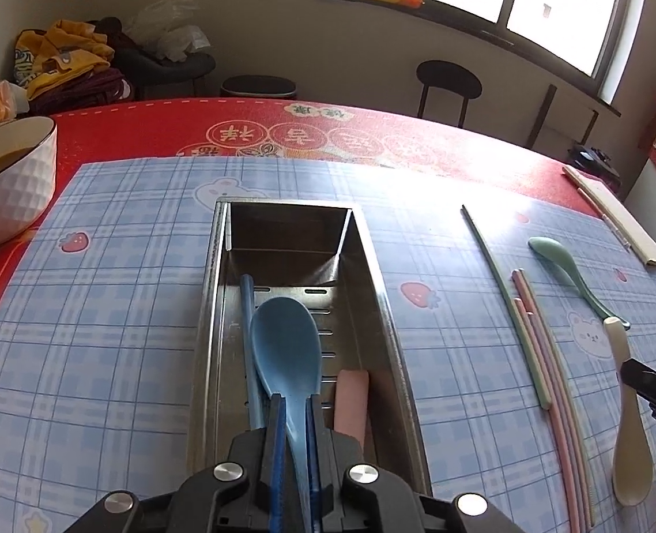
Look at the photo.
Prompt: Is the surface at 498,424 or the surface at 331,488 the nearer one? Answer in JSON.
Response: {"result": "surface at 331,488"}

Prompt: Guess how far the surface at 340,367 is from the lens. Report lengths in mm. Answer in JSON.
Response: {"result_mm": 196}

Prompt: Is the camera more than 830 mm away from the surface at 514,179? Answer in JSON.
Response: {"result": false}

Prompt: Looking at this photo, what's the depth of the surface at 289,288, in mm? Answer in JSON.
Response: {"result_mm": 232}

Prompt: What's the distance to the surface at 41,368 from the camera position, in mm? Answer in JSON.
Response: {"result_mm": 153}

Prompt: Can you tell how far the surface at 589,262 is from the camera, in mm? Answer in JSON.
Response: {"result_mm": 358}

